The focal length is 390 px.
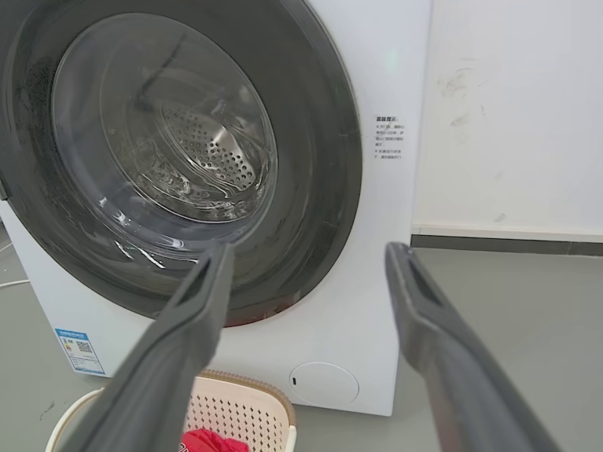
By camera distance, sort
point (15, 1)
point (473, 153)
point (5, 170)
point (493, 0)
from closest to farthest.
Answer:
1. point (15, 1)
2. point (5, 170)
3. point (493, 0)
4. point (473, 153)

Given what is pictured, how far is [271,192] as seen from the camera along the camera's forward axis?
1.528 ft

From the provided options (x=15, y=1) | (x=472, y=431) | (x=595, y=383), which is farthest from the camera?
(x=595, y=383)

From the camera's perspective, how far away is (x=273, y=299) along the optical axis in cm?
49.3

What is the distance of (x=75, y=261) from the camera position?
551mm

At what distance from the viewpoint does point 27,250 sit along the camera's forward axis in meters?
0.607

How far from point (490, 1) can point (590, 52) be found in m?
0.249

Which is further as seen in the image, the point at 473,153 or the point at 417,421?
the point at 473,153

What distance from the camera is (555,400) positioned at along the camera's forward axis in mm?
673

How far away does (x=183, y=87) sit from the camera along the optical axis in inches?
18.35

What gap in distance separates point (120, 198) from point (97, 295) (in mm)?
173

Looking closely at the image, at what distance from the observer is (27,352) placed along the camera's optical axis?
2.777 feet

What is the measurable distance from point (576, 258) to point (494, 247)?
0.699ft

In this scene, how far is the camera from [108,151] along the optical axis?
0.536 m

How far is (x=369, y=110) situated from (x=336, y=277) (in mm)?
221

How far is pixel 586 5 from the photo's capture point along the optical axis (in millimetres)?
799

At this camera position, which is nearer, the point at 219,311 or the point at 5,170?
the point at 219,311

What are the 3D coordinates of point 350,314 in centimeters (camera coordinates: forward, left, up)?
(54.2, -6.7, -12.5)

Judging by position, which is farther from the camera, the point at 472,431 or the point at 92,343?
the point at 92,343

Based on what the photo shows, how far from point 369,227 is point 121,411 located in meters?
0.421

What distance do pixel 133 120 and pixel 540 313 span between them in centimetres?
90.6

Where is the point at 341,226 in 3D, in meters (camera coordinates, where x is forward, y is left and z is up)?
(0.423, -0.043, -0.001)

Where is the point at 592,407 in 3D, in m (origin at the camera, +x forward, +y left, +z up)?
(0.653, -0.507, -0.317)
